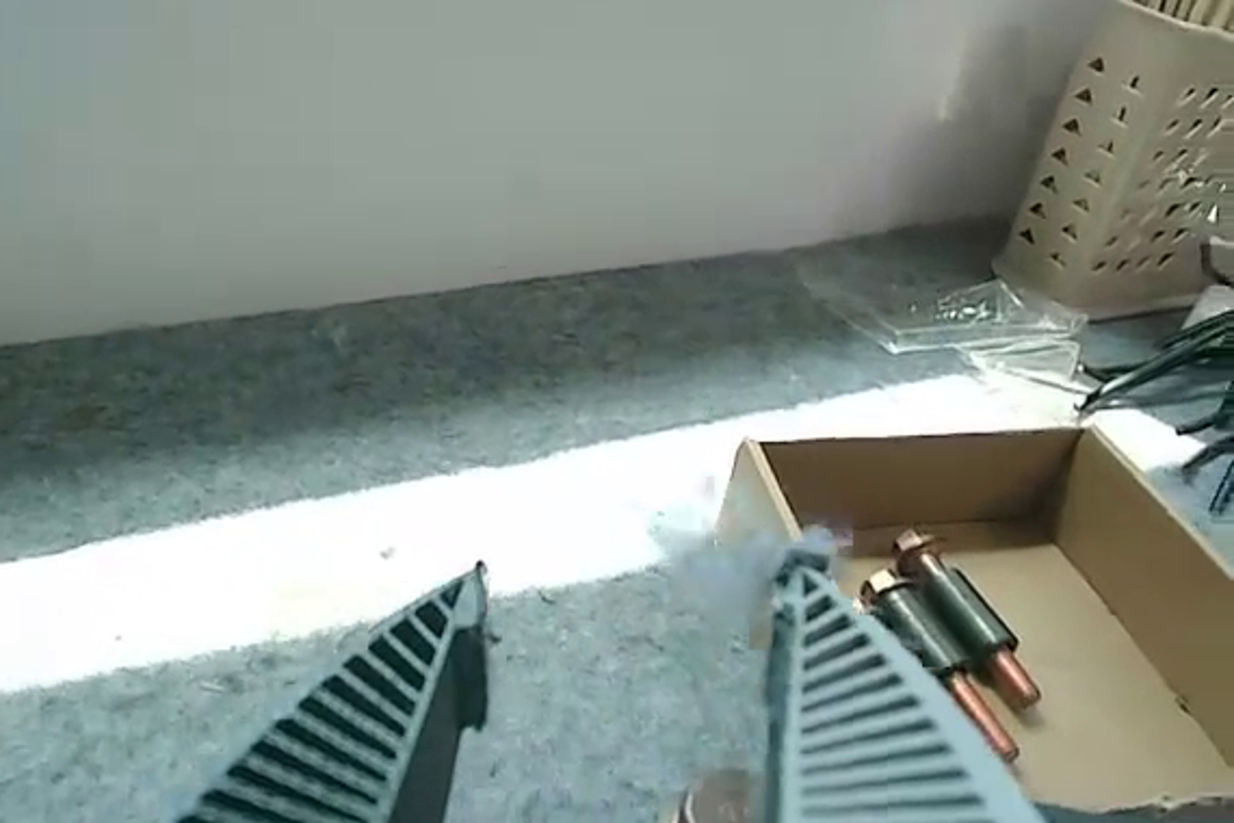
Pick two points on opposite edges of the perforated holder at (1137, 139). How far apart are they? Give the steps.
Actual size: about 15.4 cm
Opposite edges: (1087, 314), (1204, 25)
Size in pixels = sqrt((1204 - 1087)^2 + (314 - 25)^2) = 312 px
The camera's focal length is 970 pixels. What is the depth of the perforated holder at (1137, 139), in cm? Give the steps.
Distance from the camera = focal length * actual size / size in pixels = 970 * 15.4 / 312 = 47.9 cm
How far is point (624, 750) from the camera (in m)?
0.31
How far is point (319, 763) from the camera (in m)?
0.10
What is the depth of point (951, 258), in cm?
59.7
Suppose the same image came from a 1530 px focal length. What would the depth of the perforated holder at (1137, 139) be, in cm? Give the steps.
Distance from the camera = focal length * actual size / size in pixels = 1530 * 15.4 / 312 = 75.5 cm
